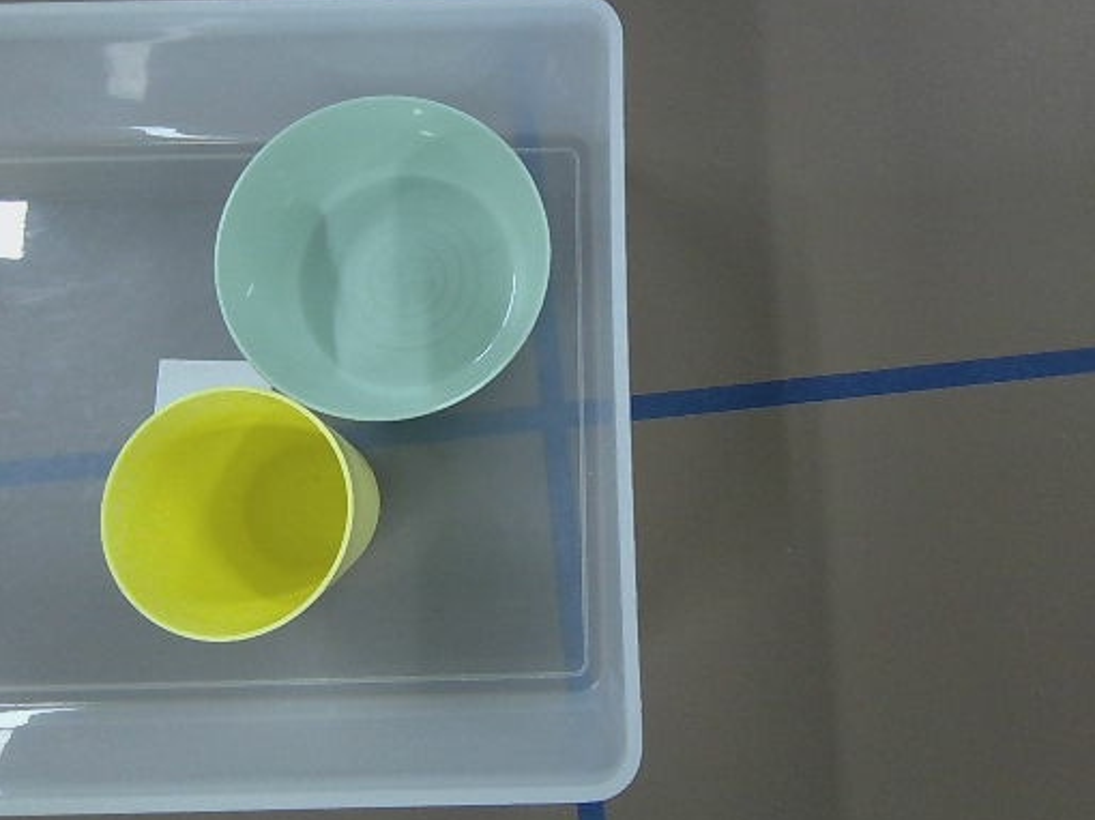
The green bowl is how far from the camera? Use centimeters. about 40.4 cm
Planning a pinch grasp on the green bowl: how wide is it? Use centimeters. about 12.3 cm
How far does the yellow cup lie from the point of view of this shot? Use centimeters. about 37.4 cm
